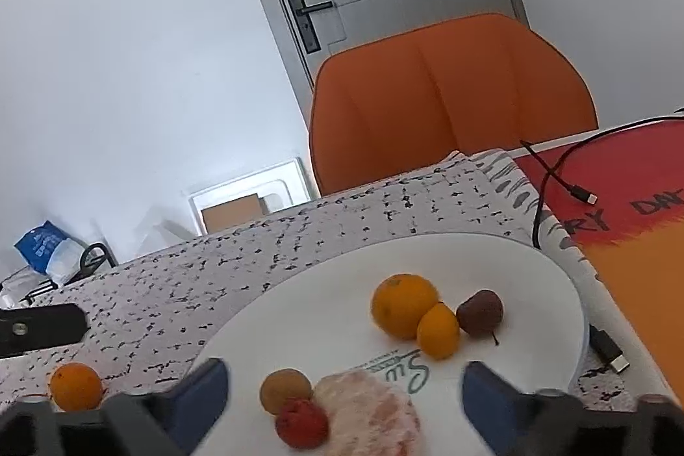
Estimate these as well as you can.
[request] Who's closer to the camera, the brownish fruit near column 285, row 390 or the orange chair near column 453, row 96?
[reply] the brownish fruit
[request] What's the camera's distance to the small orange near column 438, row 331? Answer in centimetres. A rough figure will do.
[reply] about 24 cm
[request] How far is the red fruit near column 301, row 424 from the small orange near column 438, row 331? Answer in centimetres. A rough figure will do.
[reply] about 8 cm
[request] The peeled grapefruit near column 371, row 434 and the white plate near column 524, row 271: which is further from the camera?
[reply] the white plate
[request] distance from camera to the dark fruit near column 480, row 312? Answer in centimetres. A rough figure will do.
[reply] about 24 cm
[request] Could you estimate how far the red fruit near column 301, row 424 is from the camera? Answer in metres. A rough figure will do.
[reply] about 0.21 m
